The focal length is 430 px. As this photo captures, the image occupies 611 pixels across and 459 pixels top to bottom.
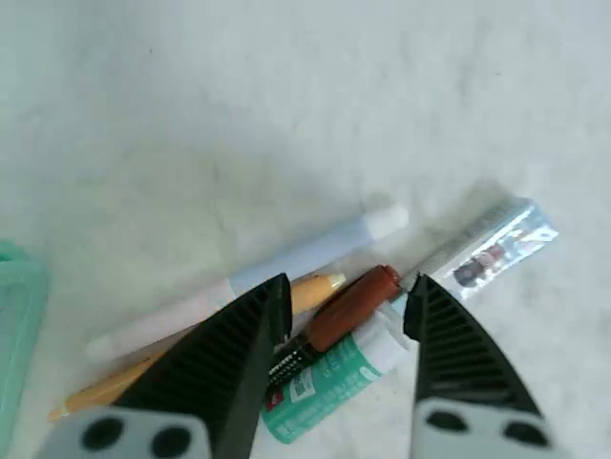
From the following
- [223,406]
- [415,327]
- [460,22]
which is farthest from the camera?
[460,22]

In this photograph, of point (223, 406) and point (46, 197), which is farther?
point (46, 197)

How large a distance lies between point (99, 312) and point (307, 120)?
12.3cm

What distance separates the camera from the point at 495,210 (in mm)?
168

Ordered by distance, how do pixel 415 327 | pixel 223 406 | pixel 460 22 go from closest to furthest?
pixel 223 406, pixel 415 327, pixel 460 22

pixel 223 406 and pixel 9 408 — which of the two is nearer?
pixel 223 406

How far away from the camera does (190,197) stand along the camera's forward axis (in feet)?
0.59

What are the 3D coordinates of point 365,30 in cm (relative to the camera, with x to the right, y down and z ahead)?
(1.9, -7.6, 16.5)

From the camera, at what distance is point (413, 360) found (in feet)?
0.58

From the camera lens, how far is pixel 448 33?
16.2cm

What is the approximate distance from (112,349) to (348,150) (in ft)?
0.44

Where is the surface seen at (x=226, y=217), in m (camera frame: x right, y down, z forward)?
(-0.037, -0.005, 0.179)

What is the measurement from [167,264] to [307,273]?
0.198 feet

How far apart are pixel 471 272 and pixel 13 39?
21.2 centimetres

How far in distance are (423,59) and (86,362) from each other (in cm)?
19.2

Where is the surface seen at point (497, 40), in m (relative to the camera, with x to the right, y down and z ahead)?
(0.068, -0.070, 0.160)

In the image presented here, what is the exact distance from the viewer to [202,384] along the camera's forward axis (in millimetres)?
89

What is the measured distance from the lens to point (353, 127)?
17.0 cm

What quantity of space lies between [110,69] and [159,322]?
108mm

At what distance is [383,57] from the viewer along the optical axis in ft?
0.54

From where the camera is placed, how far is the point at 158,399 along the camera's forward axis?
0.08m

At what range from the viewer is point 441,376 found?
3.57 inches

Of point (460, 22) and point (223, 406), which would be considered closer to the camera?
point (223, 406)
